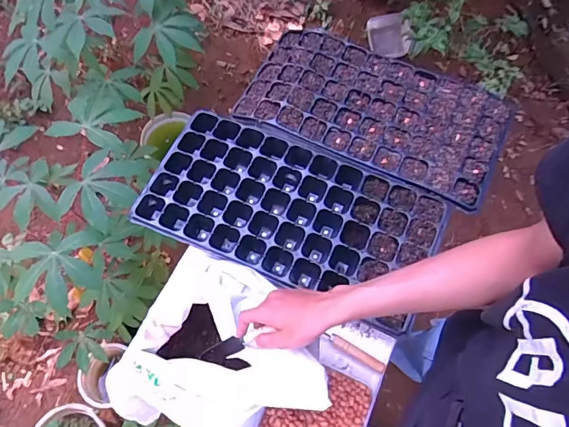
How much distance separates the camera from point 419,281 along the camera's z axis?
518 millimetres

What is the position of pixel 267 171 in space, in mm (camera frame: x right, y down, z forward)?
(-34, -82, 886)

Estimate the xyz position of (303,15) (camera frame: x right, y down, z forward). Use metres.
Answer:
(0.085, -0.919, 2.112)

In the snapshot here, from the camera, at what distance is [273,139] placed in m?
0.902

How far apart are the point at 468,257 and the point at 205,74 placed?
1.566 meters

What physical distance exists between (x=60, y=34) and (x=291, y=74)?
66.4 centimetres

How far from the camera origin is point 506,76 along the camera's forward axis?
4.274 ft

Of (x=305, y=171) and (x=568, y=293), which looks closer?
(x=568, y=293)

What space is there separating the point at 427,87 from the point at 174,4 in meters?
0.785

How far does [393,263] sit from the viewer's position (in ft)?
2.615

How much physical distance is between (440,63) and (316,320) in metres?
1.808

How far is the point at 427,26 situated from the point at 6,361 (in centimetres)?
159.7

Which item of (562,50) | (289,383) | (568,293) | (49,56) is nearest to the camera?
(568,293)

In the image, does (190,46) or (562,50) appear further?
(562,50)

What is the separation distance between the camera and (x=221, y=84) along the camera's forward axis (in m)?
1.866

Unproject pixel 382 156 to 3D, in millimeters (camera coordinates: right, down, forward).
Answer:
(192, -110, 893)

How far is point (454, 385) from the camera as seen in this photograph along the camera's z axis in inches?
21.14

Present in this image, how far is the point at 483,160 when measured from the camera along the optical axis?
0.904 meters

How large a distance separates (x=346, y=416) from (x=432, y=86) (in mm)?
675

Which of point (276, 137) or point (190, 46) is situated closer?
point (276, 137)

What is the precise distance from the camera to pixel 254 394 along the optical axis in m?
0.600

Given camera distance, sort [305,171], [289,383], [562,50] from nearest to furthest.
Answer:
[289,383]
[305,171]
[562,50]

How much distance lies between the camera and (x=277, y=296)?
1.935 ft
